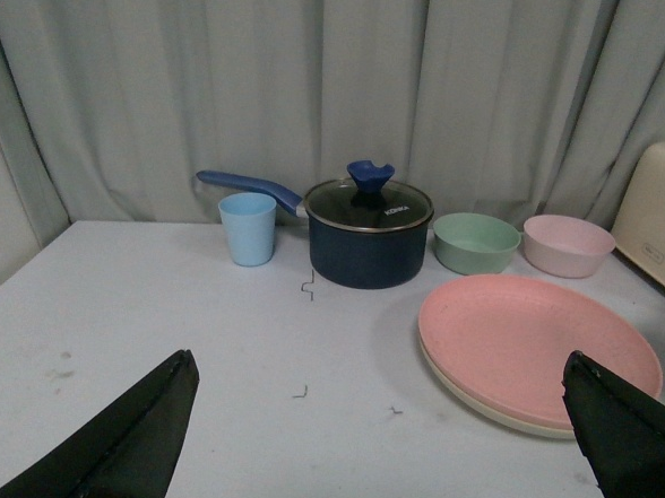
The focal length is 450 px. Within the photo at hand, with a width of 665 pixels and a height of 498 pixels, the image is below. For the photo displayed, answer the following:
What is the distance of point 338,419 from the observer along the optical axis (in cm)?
39.8

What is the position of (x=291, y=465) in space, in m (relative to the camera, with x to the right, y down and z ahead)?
(-0.033, 0.175, 0.358)

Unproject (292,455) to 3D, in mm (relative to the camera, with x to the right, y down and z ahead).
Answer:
(-33, 170, 366)

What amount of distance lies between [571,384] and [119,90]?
643 mm

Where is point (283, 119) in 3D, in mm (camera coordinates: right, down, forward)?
(-67, -176, 614)

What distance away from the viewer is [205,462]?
0.36 m

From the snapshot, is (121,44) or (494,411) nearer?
(494,411)

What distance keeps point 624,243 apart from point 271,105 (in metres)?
0.54

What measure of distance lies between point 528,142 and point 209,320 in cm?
49.4

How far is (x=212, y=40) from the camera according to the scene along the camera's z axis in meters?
0.55

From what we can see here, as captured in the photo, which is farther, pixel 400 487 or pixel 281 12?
pixel 281 12

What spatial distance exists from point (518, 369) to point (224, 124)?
469 millimetres

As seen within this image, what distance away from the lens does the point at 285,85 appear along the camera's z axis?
0.59 meters

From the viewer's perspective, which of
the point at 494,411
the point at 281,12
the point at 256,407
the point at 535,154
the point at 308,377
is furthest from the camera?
the point at 535,154

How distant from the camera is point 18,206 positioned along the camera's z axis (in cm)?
61.2

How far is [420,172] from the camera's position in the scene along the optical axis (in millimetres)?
655

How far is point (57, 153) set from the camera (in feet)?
2.11

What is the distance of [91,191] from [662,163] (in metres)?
0.80

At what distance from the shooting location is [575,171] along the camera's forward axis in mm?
654

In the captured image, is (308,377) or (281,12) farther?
(281,12)

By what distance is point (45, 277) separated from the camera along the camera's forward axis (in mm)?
591

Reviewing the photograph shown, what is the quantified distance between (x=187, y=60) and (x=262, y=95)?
0.10 meters

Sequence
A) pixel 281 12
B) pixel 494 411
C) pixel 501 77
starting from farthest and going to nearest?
pixel 501 77, pixel 281 12, pixel 494 411
